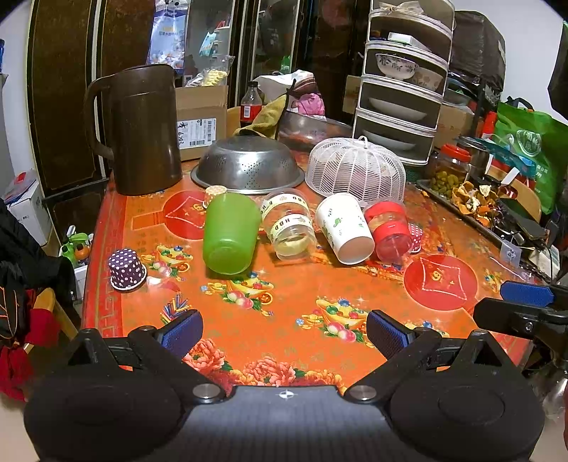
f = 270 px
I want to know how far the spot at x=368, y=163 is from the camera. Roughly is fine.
The depth is 44 centimetres.
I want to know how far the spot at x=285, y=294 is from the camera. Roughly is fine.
The depth is 29 centimetres.
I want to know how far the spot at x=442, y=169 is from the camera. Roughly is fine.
The depth is 53 centimetres.
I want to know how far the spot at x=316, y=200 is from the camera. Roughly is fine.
The depth is 47 centimetres.
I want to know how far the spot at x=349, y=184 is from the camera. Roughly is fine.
The depth is 45 centimetres.
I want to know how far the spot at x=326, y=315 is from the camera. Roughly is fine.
The depth is 27 centimetres.
